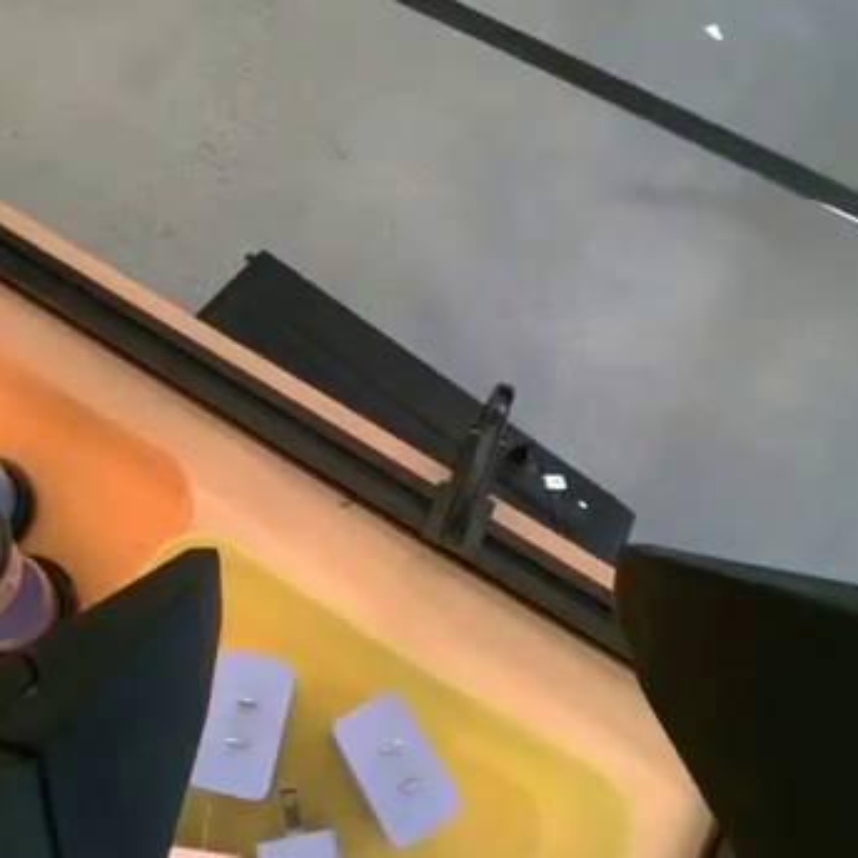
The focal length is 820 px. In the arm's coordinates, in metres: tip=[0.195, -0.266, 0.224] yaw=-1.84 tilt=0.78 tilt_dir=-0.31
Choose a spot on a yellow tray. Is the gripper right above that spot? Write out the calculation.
Yellow tray: pixel (537, 836)
Spot straight below the gripper: (357, 719)
Gap right in the image: about 0.075 m
Gap up in the image: about -0.037 m
Image right, in the arm's axes = (cos(yaw), sin(yaw)) = (cos(-1.84), sin(-1.84)) = (-0.266, -0.964)
Image up, in the arm's axes = (-sin(yaw), cos(yaw)) = (0.964, -0.266)
Move = gap right * image right + gap up * image up = 0.075 * (-0.266, -0.964) + (-0.037) * (0.964, -0.266) = (-0.056, -0.062) m
Target = tip + move = (0.195, -0.266) + (-0.056, -0.062) = (0.139, -0.328) m
Length of the move = sqrt((-0.056)^2 + (-0.062)^2) = 0.084 m
Lined up (within 0.02 m)? 0.084 >= 0.02, so no
